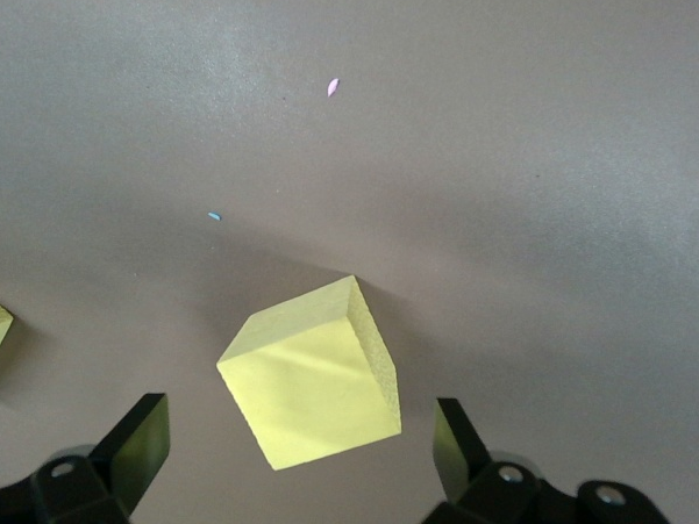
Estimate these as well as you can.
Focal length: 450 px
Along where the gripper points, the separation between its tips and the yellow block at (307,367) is 0.03 m.
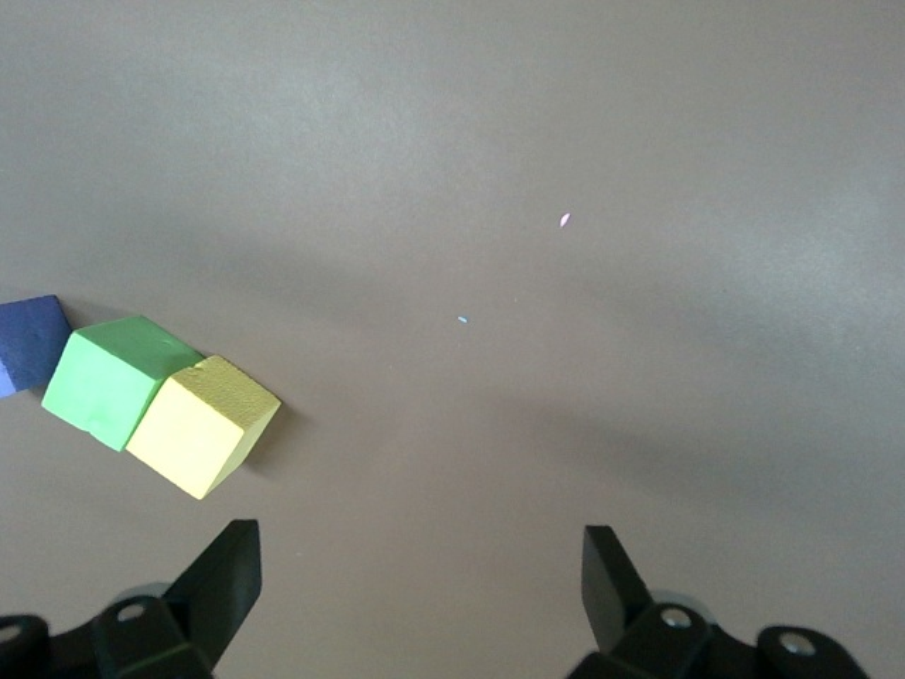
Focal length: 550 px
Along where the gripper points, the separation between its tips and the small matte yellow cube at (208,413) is 0.18 m.
